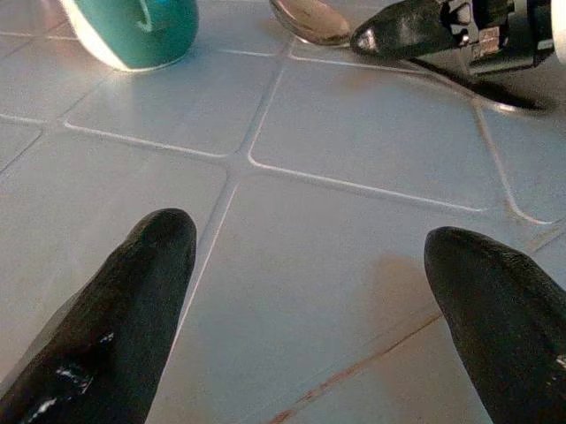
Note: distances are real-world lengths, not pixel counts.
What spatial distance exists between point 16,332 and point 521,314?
134 millimetres

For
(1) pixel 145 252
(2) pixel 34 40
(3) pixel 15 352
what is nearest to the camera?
(1) pixel 145 252

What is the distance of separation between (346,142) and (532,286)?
10.7 cm

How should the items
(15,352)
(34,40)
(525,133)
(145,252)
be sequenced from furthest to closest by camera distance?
(34,40)
(525,133)
(15,352)
(145,252)

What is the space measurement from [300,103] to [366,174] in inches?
2.47

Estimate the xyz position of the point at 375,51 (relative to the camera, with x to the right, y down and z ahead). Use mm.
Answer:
(51, -89, 199)

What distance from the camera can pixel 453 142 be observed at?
0.510 feet

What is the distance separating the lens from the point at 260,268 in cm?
11.8

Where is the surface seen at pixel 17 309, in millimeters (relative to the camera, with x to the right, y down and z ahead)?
(-86, 32, 114)

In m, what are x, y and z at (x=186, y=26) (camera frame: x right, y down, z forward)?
(-0.061, -0.114, 0.219)

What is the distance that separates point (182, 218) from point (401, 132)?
112mm

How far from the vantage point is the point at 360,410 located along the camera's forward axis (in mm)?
88

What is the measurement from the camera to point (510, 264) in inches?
2.81

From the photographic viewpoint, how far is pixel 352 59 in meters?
0.215

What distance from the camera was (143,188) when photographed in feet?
0.490

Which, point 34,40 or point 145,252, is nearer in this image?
point 145,252

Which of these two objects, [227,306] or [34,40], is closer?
[227,306]

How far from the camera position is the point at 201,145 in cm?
16.7

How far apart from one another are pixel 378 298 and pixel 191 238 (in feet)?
0.192

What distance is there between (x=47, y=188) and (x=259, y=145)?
95mm

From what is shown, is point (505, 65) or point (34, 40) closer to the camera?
point (505, 65)

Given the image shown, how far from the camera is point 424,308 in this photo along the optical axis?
0.105 m

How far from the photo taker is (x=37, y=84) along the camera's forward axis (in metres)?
0.227
